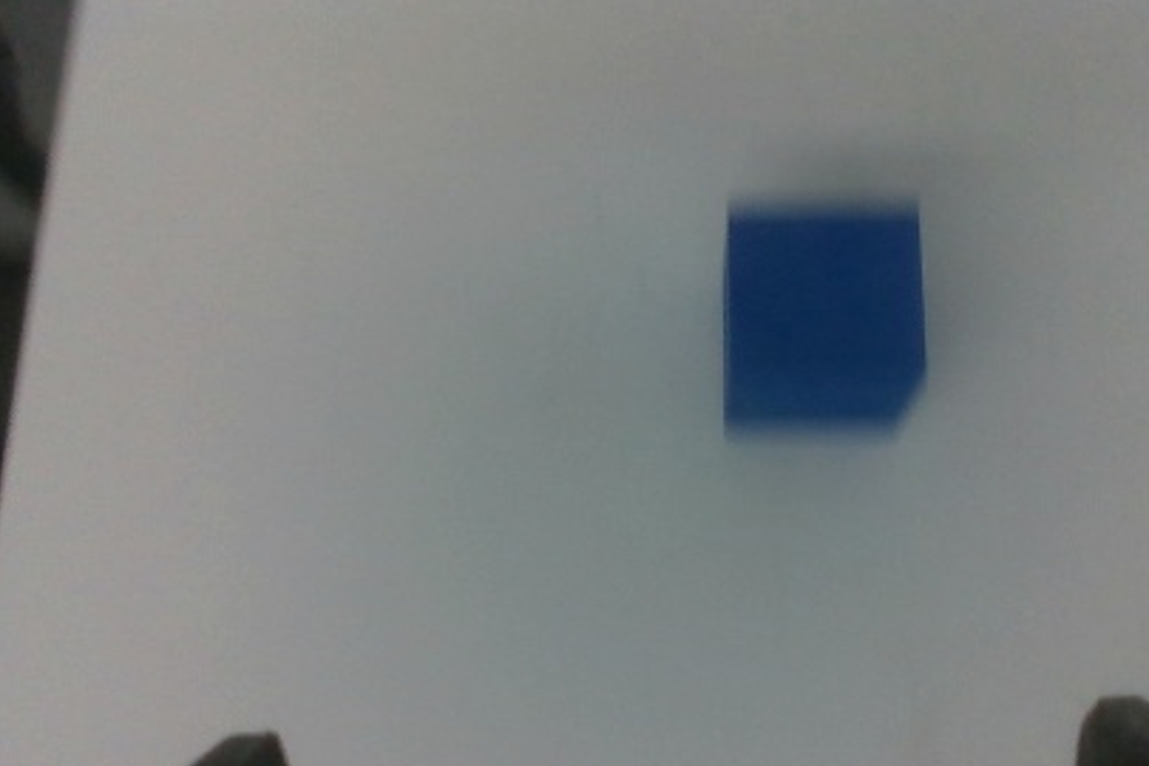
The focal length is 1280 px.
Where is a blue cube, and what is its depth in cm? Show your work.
Location: (826, 316)
Opposite edges: (724, 319), (923, 319)
Apparent size = 923 - 724 = 199 px
True size: about 4.7 cm
Distance from the camera = focal length * true size / apparent size = 1280 * 4.7 / 199 = 30.2 cm
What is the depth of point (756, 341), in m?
0.304
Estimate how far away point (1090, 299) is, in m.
0.355
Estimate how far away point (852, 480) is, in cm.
34.7
